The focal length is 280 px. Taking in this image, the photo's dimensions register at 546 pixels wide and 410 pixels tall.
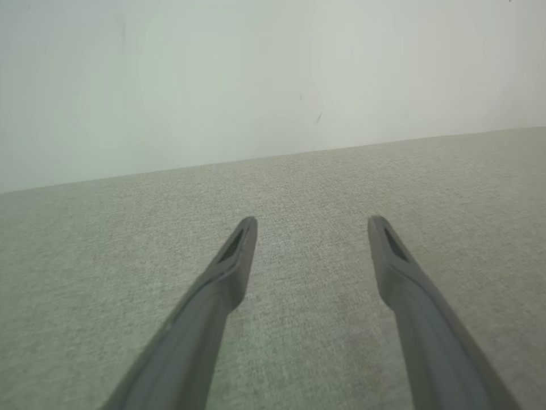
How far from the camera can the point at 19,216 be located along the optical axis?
0.753 feet

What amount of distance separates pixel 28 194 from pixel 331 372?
12.06 inches

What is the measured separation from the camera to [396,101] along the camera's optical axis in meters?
0.506

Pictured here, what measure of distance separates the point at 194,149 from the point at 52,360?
1.270 ft

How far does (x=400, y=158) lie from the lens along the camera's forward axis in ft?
0.950

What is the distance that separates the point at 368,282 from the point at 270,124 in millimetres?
388

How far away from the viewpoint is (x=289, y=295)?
13.5 centimetres

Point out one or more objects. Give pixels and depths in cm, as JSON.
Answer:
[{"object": "pale wall", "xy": [229, 85], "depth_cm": 43.7}]

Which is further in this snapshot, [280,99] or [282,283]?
[280,99]

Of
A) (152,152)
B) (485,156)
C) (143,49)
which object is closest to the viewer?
(485,156)

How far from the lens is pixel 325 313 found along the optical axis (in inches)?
4.92

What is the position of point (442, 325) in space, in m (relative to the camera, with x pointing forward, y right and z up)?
(0.061, 0.042, -0.030)

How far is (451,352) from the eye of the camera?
0.056m

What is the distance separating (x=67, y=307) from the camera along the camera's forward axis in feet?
0.461

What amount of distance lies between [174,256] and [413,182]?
200 millimetres

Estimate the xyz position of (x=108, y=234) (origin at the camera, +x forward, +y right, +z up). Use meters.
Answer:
(0.192, -0.107, -0.020)

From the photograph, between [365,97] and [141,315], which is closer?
[141,315]

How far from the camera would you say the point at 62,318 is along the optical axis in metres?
0.135
